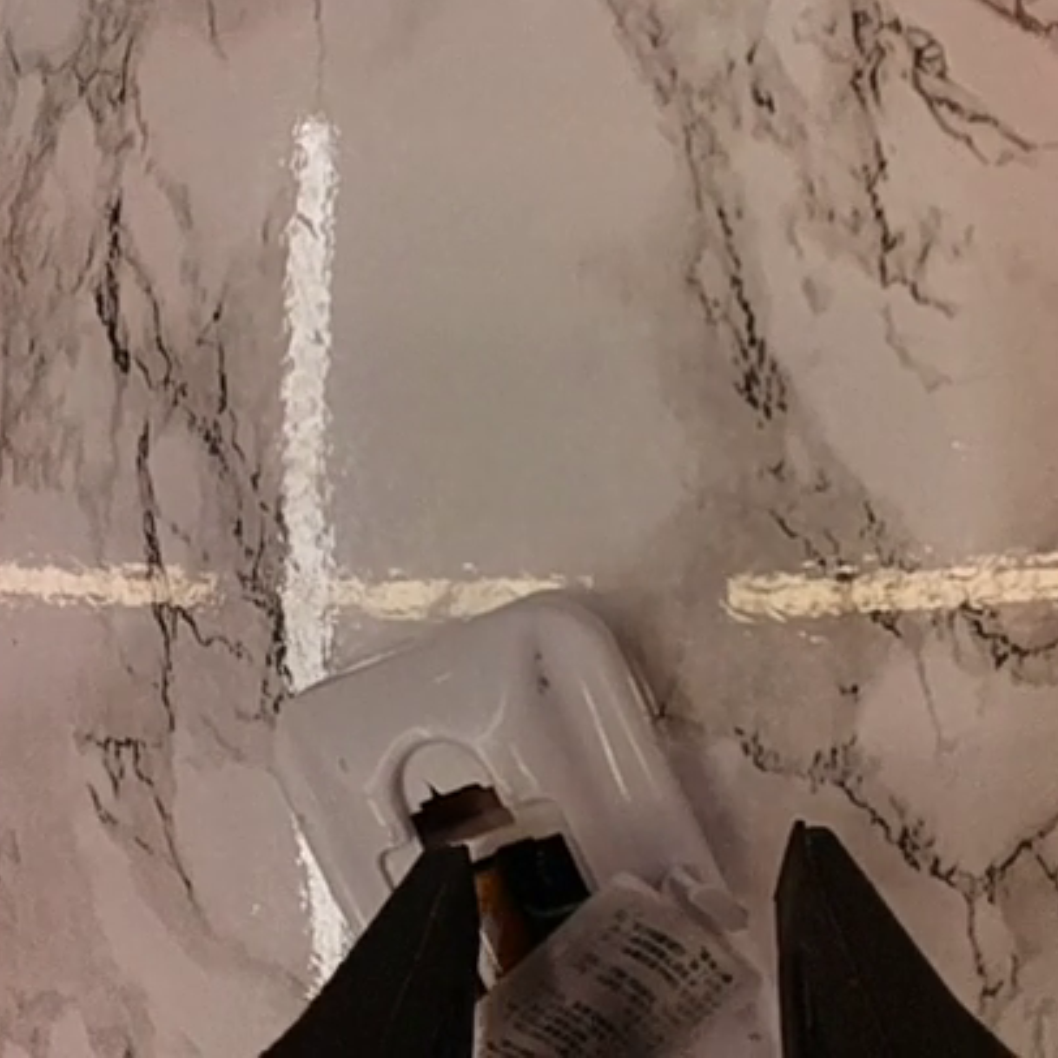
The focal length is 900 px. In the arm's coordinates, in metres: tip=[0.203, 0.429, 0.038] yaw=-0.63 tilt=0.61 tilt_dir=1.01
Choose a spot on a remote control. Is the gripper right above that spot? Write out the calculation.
Remote control: at (501, 707)
Where the gripper would land: (628, 863)
Error right in the picture ≈ -0.014 m
Error up in the picture ≈ 0.019 m
Picture right, in the arm's axes = (cos(yaw), sin(yaw)) = (cos(-0.63), sin(-0.63)) = (0.808, -0.589)
Picture up, in the arm's axes = (-sin(yaw), cos(yaw)) = (0.589, 0.808)
Move = error right × picture right + error up × picture up = -0.014 × (0.808, -0.589) + 0.019 × (0.589, 0.808) = (0.000, 0.024) m
New position = tip + move = (0.203, 0.429) + (0.000, 0.024) = (0.203, 0.453) m
Length of the move = √(0.000² + 0.024²) = 0.024 m
Lined up (within 0.02 m)? 0.024 ≥ 0.02, so no
